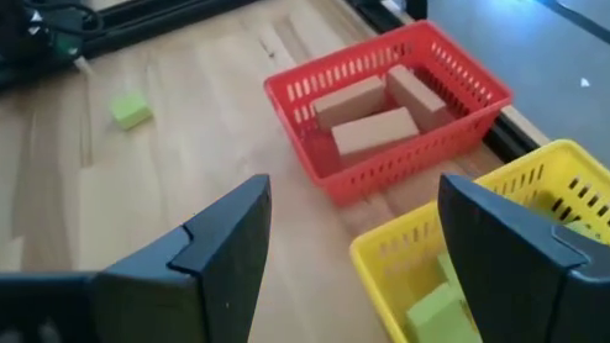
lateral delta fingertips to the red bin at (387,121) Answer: right 4 cm
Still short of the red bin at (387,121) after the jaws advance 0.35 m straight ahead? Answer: no
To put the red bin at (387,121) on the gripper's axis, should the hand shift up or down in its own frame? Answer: down
